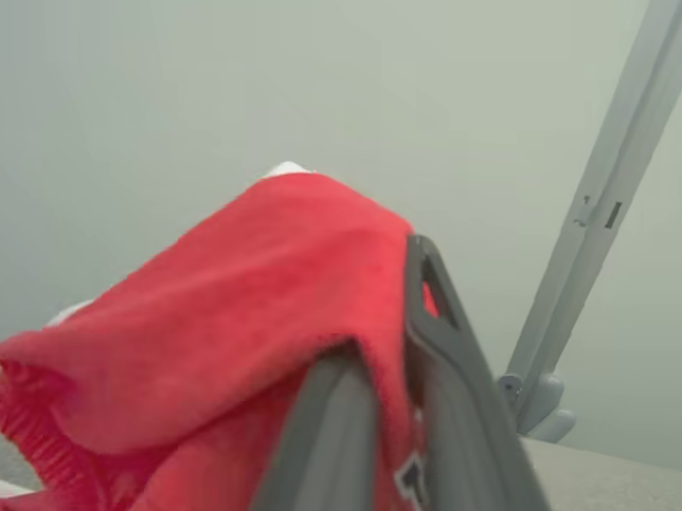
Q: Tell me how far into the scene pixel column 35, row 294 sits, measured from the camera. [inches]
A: Its depth is about 24.7 in.
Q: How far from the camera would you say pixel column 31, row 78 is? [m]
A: Looks like 0.517 m.
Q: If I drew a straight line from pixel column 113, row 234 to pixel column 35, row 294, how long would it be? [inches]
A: Looks like 5.1 in.
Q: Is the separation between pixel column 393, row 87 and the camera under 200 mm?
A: no
